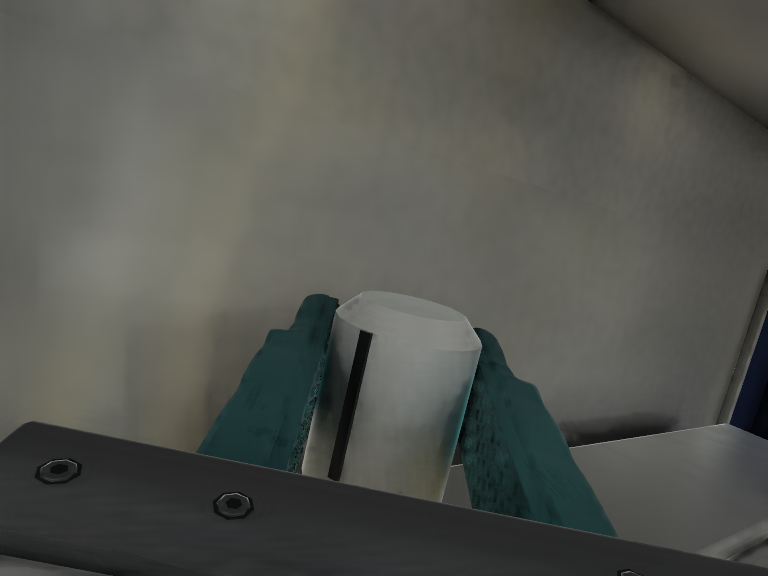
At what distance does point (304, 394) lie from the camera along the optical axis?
115mm

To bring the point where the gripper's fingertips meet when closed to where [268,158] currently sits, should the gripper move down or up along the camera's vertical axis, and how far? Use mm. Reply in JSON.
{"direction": "up", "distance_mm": 69}

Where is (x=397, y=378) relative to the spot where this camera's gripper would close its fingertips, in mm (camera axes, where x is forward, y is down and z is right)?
(-52, 3, 0)

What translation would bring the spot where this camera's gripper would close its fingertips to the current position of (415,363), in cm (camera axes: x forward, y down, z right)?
(-5.2, -0.1, 0.4)

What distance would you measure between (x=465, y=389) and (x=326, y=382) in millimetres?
37

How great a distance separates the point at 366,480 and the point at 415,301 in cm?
5.1

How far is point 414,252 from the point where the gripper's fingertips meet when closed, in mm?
88

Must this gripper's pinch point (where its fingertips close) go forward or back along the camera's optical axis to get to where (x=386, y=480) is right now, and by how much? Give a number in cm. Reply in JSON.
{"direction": "back", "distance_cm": 4.8}

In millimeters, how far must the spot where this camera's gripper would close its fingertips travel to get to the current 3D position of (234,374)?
79

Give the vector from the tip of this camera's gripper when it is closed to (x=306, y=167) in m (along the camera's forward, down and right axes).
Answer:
(0.035, -0.068, -0.035)

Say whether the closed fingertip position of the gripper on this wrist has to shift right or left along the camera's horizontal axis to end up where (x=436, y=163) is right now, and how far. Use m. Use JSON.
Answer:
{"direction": "right", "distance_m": 0.021}

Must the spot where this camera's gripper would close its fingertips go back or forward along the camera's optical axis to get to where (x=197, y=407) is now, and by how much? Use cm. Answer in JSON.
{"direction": "forward", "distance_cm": 3.5}

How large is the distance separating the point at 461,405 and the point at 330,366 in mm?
36

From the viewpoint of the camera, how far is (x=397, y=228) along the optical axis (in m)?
0.25

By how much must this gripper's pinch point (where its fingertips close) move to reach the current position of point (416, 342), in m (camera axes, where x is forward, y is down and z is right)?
(-0.053, -0.006, 0.004)

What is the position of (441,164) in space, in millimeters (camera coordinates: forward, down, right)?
(259, -59, 28)

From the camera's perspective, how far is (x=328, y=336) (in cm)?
15.3

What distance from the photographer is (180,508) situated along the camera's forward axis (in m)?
0.06

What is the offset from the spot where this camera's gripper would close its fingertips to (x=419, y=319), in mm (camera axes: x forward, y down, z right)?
(-49, -11, 5)

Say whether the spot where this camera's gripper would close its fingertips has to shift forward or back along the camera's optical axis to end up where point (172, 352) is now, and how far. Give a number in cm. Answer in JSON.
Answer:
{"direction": "forward", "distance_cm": 2.3}
